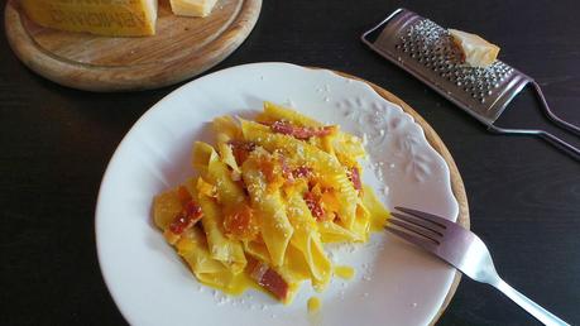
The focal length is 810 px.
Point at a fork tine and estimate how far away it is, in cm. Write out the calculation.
Position in the image: (426, 216)
Opposite edges: (394, 207), (451, 223)
Apparent span = √((451 - 394)² + (223 - 207)²) = 59 px
Physical span ≈ 4.1 cm
Depth = focal length × physical span / apparent span = 810 × 4.1 / 59 = 56.3 cm
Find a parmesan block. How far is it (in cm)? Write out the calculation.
Position in the image: (474, 48)
Opposite edges: (449, 30), (494, 61)
Apparent span = √((494 - 449)² + (61 - 30)²) = 55 px
Physical span ≈ 4.6 cm
Depth = focal length × physical span / apparent span = 810 × 4.6 / 55 = 67.7 cm
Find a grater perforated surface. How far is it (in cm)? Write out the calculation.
Position in the image: (446, 65)
Opposite edges: (378, 25), (508, 102)
Apparent span = √((508 - 378)² + (102 - 25)²) = 151 px
Physical span ≈ 12.9 cm
Depth = focal length × physical span / apparent span = 810 × 12.9 / 151 = 69.2 cm
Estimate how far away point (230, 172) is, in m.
0.57
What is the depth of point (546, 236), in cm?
60.5
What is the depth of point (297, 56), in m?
0.71
